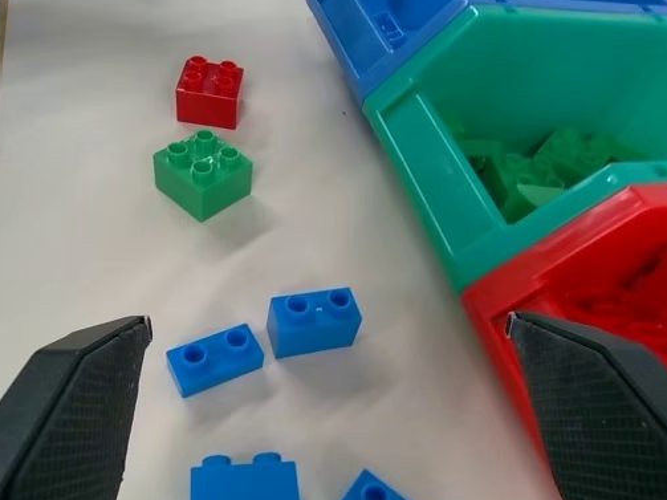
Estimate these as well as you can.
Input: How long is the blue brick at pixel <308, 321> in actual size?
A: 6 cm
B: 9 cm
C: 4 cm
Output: C
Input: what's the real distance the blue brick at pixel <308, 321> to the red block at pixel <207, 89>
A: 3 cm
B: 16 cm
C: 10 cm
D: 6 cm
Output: B
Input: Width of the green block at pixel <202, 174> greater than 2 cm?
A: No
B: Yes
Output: B
